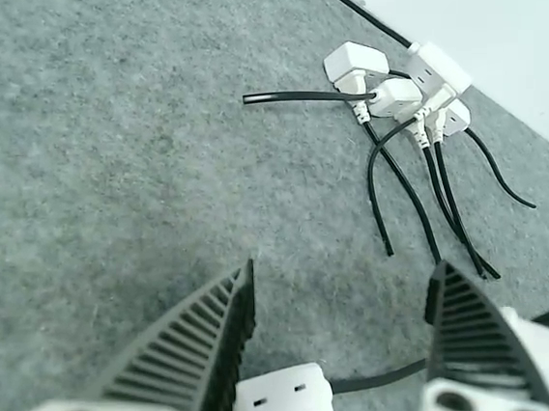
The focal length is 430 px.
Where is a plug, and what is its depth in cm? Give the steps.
Position in the image: (399, 96)
Endpoints: (394, 115), (397, 78)
Span in pixels = √((397 − 394)² + (115 − 78)²) = 37 px
Real span ≈ 3.1 cm
Distance = focal length × real span ÷ span in pixels = 430 × 3.1 ÷ 37 = 36.0 cm
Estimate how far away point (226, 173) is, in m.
0.239
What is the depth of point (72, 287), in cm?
16.7
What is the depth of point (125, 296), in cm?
17.7
